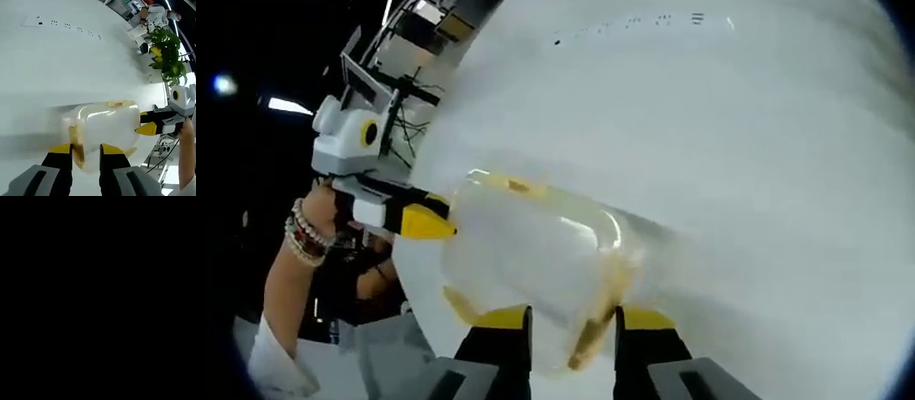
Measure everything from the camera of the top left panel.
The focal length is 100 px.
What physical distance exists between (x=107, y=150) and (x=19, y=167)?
0.531 feet

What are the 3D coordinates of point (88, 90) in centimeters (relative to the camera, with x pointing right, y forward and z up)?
(-2.1, 22.1, 1.7)

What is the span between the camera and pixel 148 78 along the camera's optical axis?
51.7 cm

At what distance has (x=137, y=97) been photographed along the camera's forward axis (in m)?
0.398

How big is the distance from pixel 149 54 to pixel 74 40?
0.469 metres

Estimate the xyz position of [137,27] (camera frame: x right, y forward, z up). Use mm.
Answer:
(320, 528, 540)

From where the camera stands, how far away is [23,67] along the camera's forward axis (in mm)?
128

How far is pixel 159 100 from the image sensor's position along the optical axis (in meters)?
0.784

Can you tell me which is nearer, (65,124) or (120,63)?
(65,124)

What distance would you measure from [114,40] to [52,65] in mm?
328

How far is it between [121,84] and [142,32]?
57.8 cm

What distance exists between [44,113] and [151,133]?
22.2cm

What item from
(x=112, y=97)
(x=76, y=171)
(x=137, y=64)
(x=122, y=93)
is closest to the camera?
(x=76, y=171)

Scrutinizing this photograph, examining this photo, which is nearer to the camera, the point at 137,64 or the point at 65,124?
the point at 65,124

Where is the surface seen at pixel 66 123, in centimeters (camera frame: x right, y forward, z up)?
(-6.0, 17.1, -4.9)

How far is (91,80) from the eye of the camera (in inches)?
9.08

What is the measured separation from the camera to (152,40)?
1.317ft

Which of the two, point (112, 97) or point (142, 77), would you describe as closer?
point (112, 97)

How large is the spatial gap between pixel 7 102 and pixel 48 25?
21.7 cm

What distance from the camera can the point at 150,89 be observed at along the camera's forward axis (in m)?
0.569

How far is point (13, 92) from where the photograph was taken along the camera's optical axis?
112 mm

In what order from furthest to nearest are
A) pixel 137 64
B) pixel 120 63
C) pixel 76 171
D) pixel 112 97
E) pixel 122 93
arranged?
1. pixel 137 64
2. pixel 120 63
3. pixel 122 93
4. pixel 112 97
5. pixel 76 171

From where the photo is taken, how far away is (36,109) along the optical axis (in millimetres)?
137
